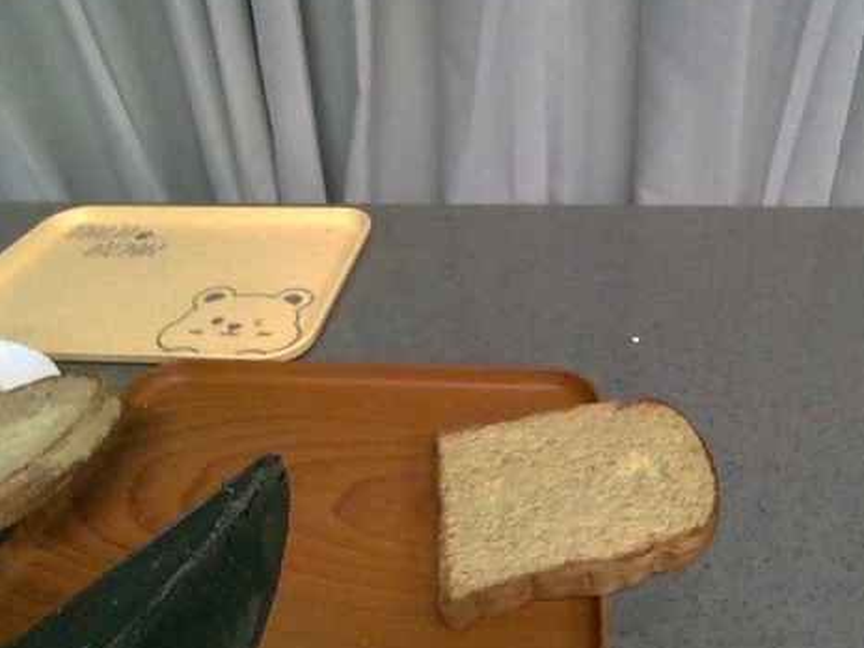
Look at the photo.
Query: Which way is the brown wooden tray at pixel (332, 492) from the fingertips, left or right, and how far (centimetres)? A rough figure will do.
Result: 12 cm to the left
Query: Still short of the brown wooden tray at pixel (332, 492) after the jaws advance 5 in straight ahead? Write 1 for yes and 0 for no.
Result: 1
